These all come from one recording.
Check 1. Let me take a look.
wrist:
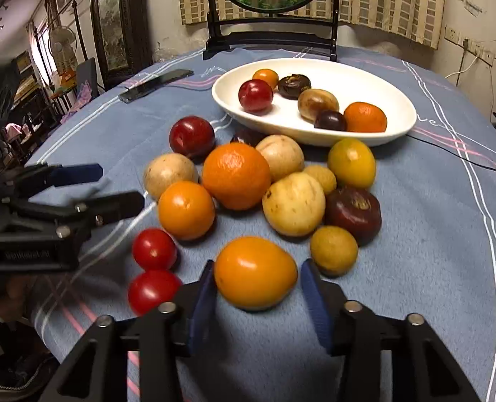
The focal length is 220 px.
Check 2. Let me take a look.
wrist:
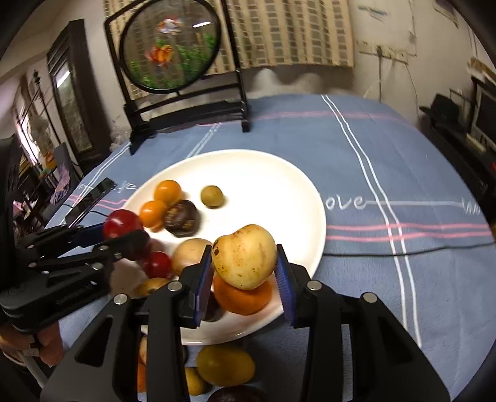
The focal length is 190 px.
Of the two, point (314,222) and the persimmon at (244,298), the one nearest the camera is the persimmon at (244,298).
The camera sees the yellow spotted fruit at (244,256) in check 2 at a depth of 10 centimeters.
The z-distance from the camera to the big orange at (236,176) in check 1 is 13 centimeters.
